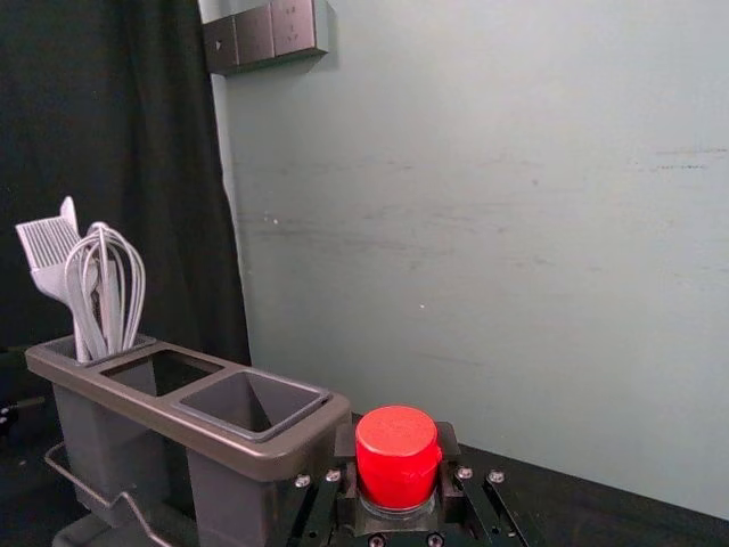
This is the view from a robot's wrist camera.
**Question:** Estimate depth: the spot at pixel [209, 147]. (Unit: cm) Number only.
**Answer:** 87.8

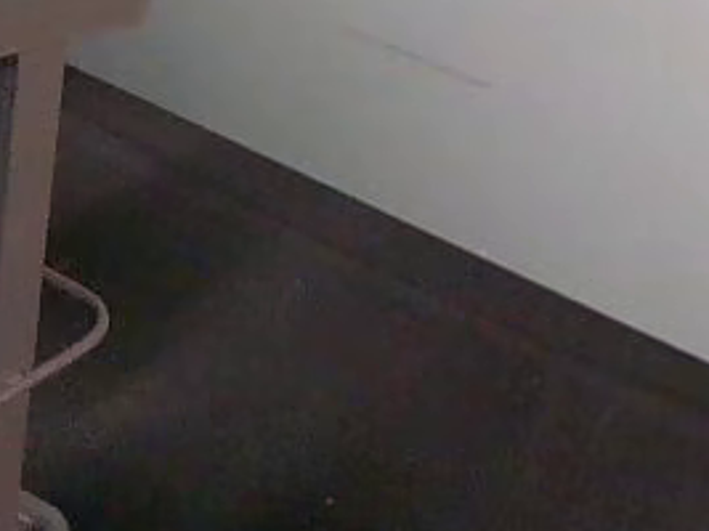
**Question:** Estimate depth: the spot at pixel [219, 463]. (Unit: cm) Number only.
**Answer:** 32.0

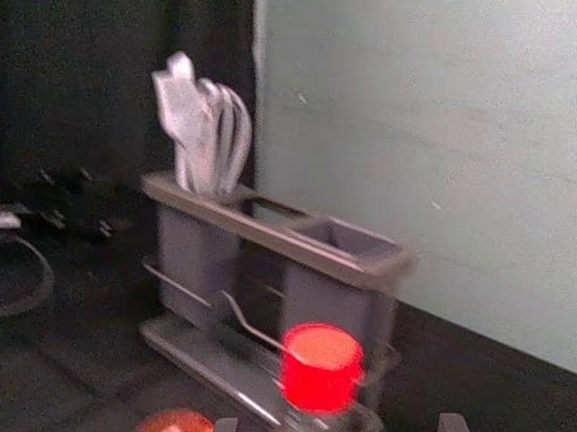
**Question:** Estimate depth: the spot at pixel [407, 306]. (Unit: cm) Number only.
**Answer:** 57.9

